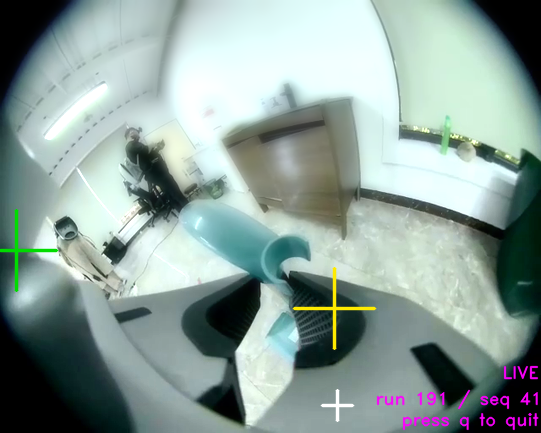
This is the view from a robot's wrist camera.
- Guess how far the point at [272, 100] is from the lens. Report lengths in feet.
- 2.7 ft
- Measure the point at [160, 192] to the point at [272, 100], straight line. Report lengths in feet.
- 8.2 ft
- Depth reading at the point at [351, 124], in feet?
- 1.9 ft
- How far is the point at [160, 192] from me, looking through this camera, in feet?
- 6.5 ft
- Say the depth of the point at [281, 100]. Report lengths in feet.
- 2.7 ft
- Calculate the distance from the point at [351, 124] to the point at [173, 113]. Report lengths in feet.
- 12.3 ft
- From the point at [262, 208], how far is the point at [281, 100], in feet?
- 3.2 ft
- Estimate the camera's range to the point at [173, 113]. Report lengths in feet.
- 7.1 ft
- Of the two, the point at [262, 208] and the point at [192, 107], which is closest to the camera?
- the point at [262, 208]
